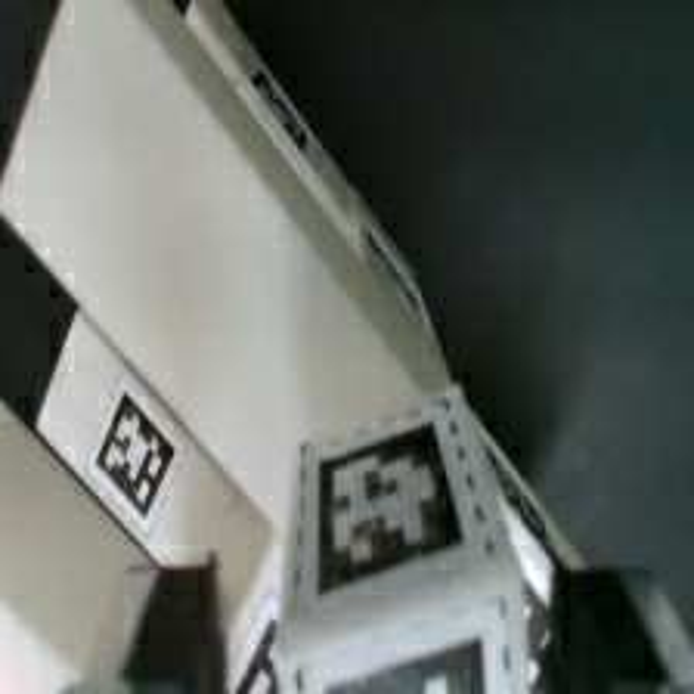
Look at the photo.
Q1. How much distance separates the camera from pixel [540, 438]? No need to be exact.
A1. 8 inches

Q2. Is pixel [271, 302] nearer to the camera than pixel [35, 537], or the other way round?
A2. pixel [271, 302]

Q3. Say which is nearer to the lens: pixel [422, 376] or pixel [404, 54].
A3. pixel [422, 376]

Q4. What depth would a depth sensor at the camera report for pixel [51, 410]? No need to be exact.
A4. 7 inches

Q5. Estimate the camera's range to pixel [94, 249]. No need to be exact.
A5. 3 inches

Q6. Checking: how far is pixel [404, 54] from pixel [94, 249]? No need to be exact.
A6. 5 inches

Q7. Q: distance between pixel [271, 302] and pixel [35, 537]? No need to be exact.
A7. 3 inches

